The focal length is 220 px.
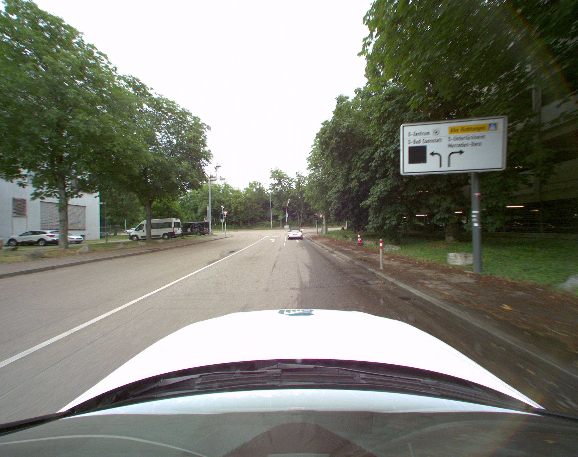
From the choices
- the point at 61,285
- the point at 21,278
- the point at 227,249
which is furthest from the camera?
the point at 227,249

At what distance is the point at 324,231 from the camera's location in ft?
111

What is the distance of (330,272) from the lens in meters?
7.37

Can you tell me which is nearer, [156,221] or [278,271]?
[278,271]

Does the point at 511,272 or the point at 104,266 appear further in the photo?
the point at 104,266

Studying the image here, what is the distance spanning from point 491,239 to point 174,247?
20.9 m

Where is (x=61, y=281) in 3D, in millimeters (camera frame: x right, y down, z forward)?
(-6858, 1594, 6399)

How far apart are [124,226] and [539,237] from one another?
7777 cm

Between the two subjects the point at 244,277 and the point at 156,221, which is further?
the point at 156,221

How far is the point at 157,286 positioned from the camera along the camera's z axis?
5834 millimetres

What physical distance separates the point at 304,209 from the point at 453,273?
61.0m

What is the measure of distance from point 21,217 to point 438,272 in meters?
38.3

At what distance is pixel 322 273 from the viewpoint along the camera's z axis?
7147mm

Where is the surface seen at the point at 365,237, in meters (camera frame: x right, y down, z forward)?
(6.49, 0.91, 19.38)

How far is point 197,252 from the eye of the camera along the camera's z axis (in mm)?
14402

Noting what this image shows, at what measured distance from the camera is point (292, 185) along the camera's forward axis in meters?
59.4

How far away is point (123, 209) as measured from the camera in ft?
129

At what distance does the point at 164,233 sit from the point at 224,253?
50.2 ft

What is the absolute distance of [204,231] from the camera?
34325mm

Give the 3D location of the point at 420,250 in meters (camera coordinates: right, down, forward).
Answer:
(5.94, 1.06, 10.06)

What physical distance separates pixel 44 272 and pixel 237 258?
23.1 feet

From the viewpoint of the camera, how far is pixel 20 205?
77.9 ft

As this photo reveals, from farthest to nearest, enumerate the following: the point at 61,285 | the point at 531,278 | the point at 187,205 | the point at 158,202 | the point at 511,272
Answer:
the point at 187,205 > the point at 158,202 > the point at 61,285 > the point at 511,272 > the point at 531,278
